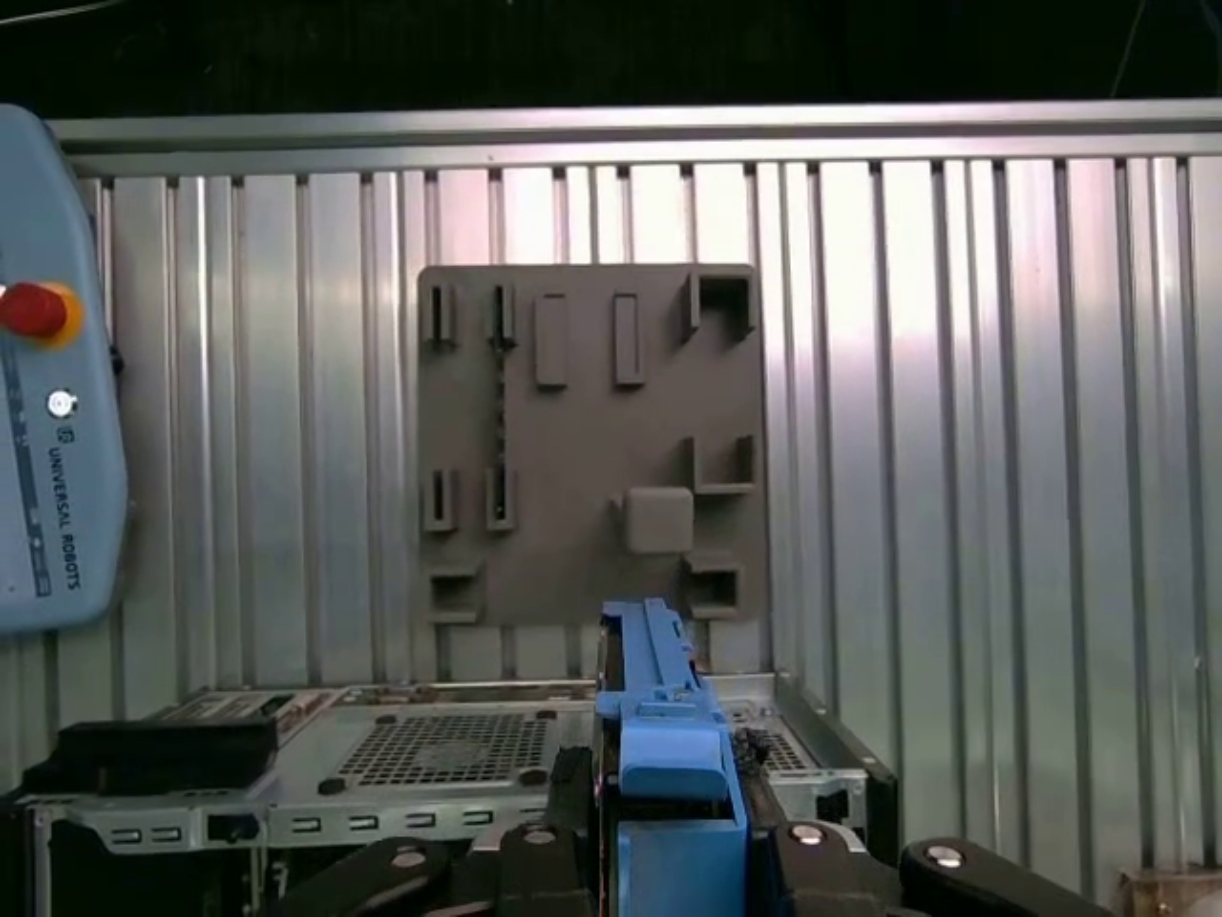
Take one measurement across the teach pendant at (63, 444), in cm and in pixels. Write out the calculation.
Physical size ~ 26.4 cm
Edge pixels: (63, 157), (63, 627)
Apparent size = 627 - 157 = 470 px
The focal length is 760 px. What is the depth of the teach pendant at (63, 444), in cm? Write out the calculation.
Depth = focal length * physical size / apparent size = 760 * 26.4 / 470 = 42.7 cm
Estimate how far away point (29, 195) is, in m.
0.41
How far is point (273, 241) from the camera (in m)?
0.46
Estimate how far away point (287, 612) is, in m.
0.45
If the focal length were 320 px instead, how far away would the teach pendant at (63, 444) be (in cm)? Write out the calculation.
Depth = focal length * physical size / apparent size = 320 * 26.4 / 470 = 18.0 cm
